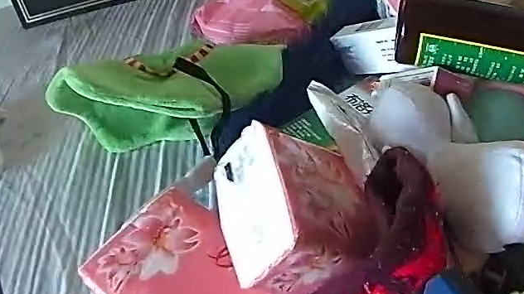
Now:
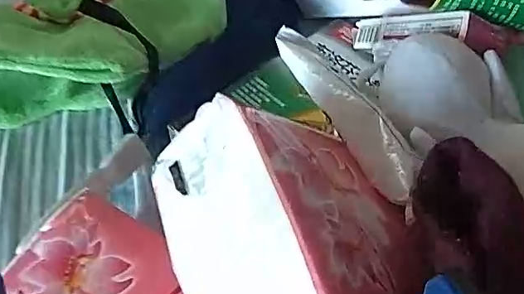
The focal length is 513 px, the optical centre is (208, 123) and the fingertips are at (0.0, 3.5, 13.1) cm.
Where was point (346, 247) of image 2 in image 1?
[317, 207]
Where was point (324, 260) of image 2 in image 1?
[298, 209]
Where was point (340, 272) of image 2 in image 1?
[307, 216]
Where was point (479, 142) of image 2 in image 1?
[414, 151]
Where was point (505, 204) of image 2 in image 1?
[418, 185]
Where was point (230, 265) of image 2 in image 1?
[251, 218]
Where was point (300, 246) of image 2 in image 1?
[286, 203]
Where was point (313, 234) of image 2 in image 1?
[296, 198]
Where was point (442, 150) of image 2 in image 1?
[387, 155]
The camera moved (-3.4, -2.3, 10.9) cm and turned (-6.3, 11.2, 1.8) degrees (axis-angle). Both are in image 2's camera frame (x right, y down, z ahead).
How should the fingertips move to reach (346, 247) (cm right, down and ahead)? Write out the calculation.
In image 1: (317, 207)
Lens distortion: small
Corrected for the turn = (317, 207) rotated by (6.3, -11.2, -1.8) degrees = (216, 147)
Parallax in x = 216 - 346 = -130 px
Pixels from centre = 216 - 208 = 8 px
Depth = (focal length * move right - pixels from centre * move ahead) / parallax = (513 * (-3.4) - 8 * 10.9) / (-130) = (-1744.2 - 87.2) / (-130) = -1831.4 / (-130) = 14.1 cm
Right of the camera: about 4.0 cm
Down from the camera: about 3.6 cm
From the fingertips = (right, down, depth) - fingertips = (4.0, 3.6, 14.1) - (0.0, 3.5, 13.1) = (4.0, 0.1, 1.0) cm
Between the fingers? maybe
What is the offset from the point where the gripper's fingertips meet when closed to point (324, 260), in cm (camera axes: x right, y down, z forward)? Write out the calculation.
In image 1: (298, 209)
Lens distortion: small
Corrected for the turn = (298, 209) rotated by (6.3, -11.2, -1.8) degrees = (198, 150)
Parallax in x = 198 - 324 = -126 px
Pixels from centre = 198 - 208 = -10 px
Depth = (focal length * move right - pixels from centre * move ahead) / parallax = (513 * (-3.4) - (-10) * 10.9) / (-126) = (-1744.2 - (-109)) / (-126) = -1635.2 / (-126) = 13.0 cm
Right of the camera: about 3.1 cm
Down from the camera: about 3.6 cm
From the fingertips = (right, down, depth) - fingertips = (3.1, 3.6, 13.0) - (0.0, 3.5, 13.1) = (3.1, 0.1, -0.1) cm
Between the fingers? maybe
